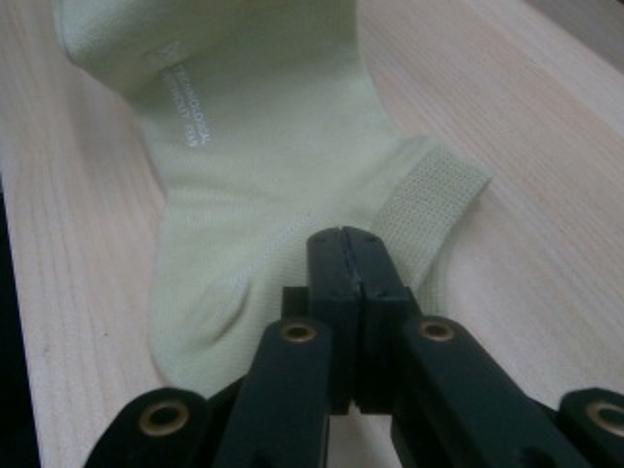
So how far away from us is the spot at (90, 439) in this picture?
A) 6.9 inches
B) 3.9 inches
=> B
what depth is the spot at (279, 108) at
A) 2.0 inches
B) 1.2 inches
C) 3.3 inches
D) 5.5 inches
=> D
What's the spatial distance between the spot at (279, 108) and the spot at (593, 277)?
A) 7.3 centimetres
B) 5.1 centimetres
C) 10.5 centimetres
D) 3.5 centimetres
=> C
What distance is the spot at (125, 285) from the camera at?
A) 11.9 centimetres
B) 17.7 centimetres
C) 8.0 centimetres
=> A
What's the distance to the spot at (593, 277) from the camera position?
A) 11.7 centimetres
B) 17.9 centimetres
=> A
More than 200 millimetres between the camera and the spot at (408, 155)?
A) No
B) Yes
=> A
